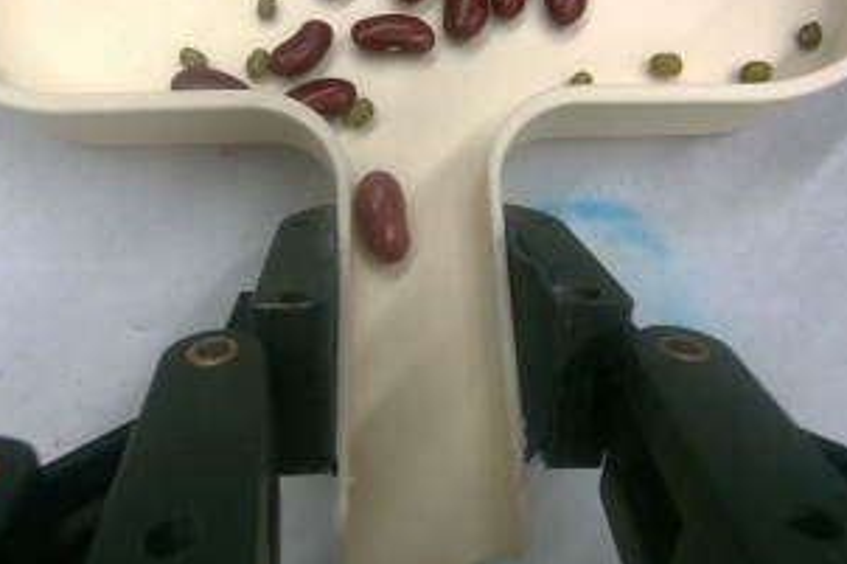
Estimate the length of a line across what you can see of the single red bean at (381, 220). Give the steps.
Actual span: about 1.4 cm
Edge pixels: (381, 172), (381, 259)
Span in pixels = 259 - 172 = 87 px
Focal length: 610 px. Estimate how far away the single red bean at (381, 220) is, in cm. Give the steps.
Depth = focal length * actual span / span in pixels = 610 * 1.4 / 87 = 9.8 cm
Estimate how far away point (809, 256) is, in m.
0.12
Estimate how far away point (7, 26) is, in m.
0.11
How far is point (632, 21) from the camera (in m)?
0.11
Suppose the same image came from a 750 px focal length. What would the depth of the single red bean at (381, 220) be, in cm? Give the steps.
Depth = focal length * actual span / span in pixels = 750 * 1.4 / 87 = 12.1 cm
